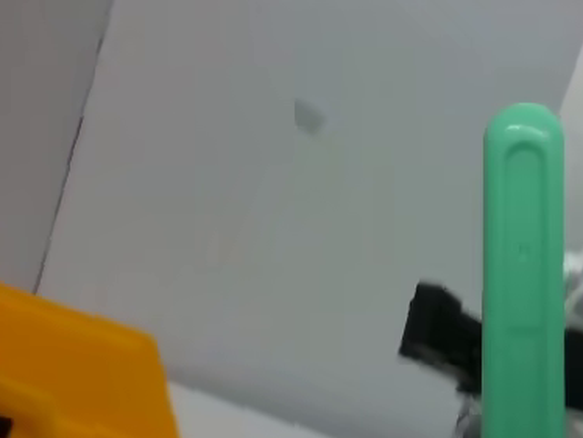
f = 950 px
**I need to know which of the point at [11, 184] and the point at [572, 181] is farther from the camera.**
the point at [572, 181]

**Check whether the distance from the camera to the point at [139, 180] is below 1000 millimetres. Return a boolean.**
true

**How far back from the lens is the point at [245, 134]? No need to be exact.**
839 millimetres

